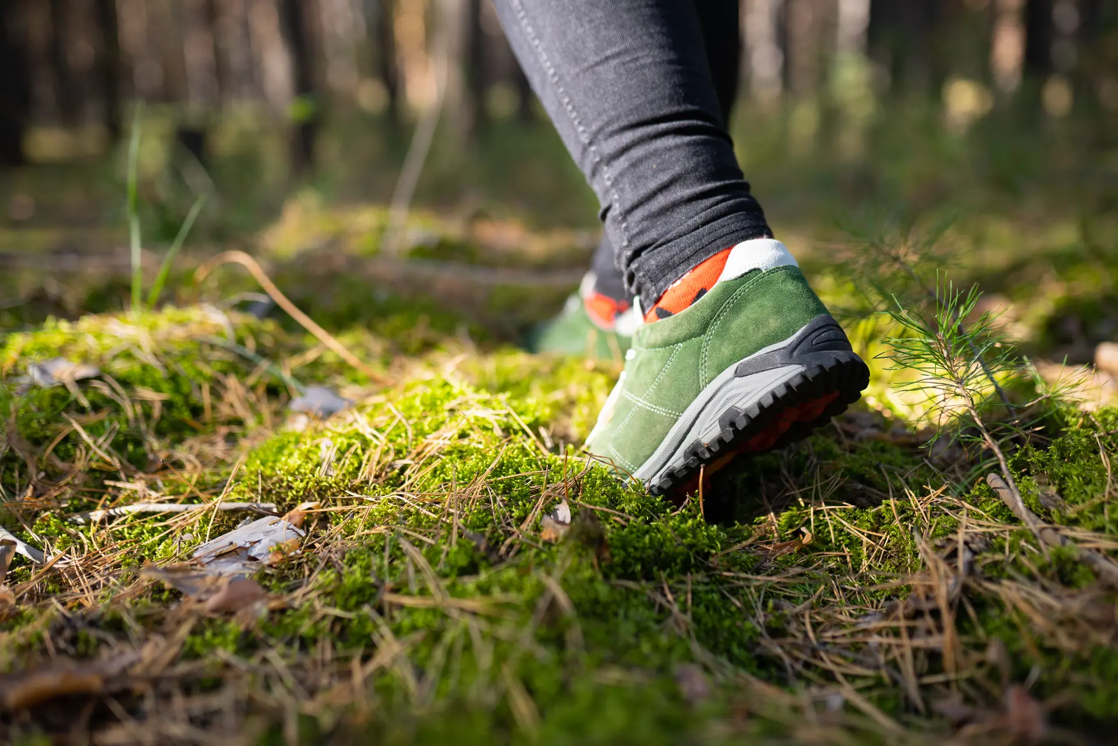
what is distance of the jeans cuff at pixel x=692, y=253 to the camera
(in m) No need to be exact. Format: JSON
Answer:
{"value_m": 0.56}
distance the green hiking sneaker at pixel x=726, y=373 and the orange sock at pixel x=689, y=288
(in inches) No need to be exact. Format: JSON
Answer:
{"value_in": 3}
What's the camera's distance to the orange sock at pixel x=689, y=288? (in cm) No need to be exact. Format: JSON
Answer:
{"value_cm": 56}
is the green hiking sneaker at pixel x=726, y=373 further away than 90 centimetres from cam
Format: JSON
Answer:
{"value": false}
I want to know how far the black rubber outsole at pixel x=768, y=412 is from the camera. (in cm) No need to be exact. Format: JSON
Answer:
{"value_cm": 50}
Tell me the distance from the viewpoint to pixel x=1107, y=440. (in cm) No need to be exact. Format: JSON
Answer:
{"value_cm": 51}
